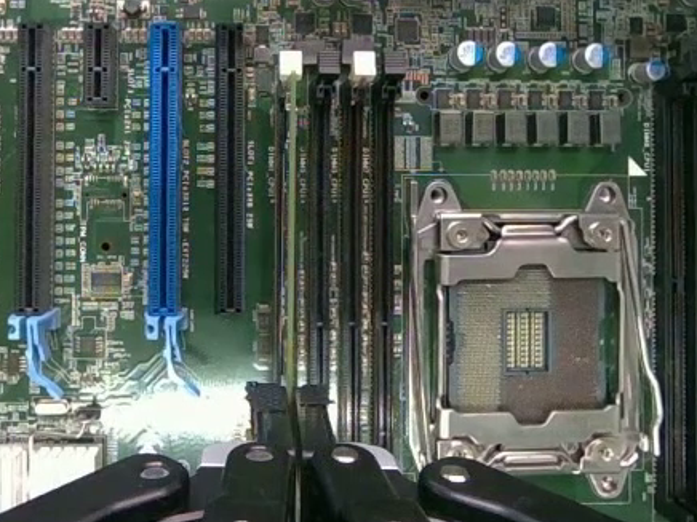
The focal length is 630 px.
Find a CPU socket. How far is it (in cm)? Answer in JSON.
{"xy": [531, 374], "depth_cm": 20.2}
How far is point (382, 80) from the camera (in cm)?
19.2
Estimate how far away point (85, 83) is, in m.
0.198
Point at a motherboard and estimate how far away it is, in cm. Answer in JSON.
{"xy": [171, 155], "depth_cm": 19.8}
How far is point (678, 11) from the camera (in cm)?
20.9
